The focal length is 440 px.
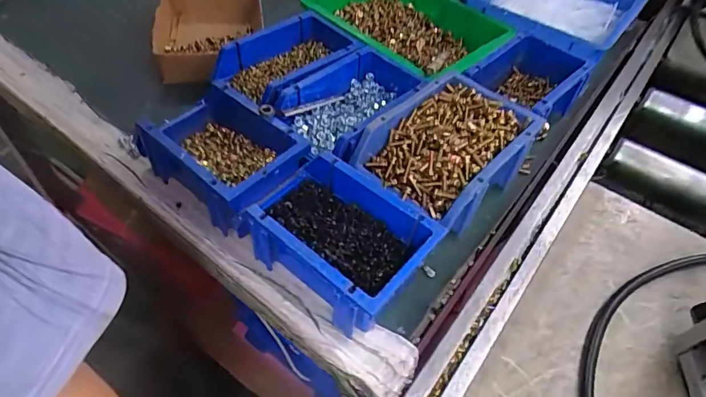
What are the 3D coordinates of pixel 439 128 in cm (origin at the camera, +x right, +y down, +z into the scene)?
(8.7, -7.1, 43.8)

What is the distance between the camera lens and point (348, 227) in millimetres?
396

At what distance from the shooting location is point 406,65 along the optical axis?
507 mm

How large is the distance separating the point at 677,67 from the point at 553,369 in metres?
0.583

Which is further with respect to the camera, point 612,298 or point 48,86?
point 48,86

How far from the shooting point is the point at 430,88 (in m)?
0.472

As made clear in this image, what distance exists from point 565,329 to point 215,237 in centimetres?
34.2

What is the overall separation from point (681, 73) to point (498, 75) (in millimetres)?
367

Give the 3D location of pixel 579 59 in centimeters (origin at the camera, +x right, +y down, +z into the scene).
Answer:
(28.6, -17.5, 55.1)

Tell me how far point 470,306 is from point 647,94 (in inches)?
19.30

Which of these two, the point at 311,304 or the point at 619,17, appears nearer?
the point at 311,304

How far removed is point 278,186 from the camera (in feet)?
1.383

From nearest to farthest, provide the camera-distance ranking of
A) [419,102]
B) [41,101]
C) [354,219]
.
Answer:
[354,219] → [419,102] → [41,101]

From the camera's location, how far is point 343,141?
42.7 centimetres

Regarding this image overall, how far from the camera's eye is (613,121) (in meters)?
0.594

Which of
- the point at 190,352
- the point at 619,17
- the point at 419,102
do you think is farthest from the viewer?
the point at 190,352

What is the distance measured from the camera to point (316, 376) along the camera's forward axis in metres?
0.552

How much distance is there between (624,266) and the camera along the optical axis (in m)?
0.450

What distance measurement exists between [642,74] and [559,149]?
282mm

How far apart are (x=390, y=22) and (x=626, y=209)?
0.404 m

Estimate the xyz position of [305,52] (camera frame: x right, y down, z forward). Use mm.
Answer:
(-62, -191, 572)

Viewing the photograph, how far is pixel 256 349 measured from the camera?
68.8 centimetres
